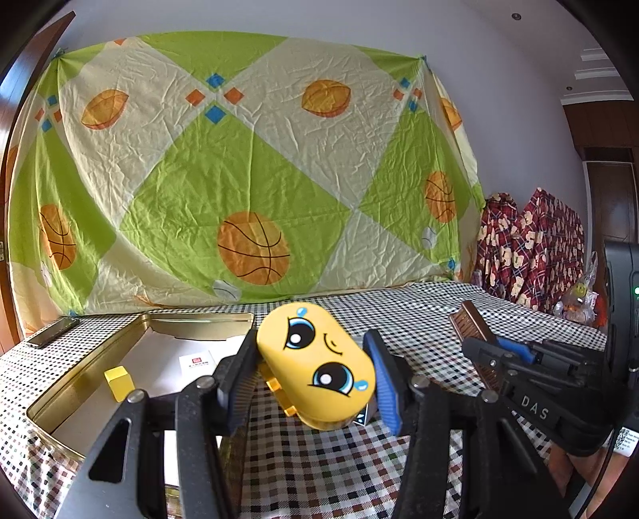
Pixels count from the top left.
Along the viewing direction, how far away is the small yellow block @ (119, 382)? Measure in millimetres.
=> The camera sees the small yellow block @ (119, 382) at a depth of 177 mm.
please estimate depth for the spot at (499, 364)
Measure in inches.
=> The camera sees the spot at (499, 364) at a depth of 4.7 in.
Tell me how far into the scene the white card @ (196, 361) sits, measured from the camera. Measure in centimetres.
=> The white card @ (196, 361) sits 24.0 cm from the camera.
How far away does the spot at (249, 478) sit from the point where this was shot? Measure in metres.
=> Looking through the camera, the spot at (249, 478) is about 0.127 m away.
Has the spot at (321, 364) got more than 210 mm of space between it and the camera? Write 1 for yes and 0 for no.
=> 0
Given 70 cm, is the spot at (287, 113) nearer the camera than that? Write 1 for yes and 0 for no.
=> 1
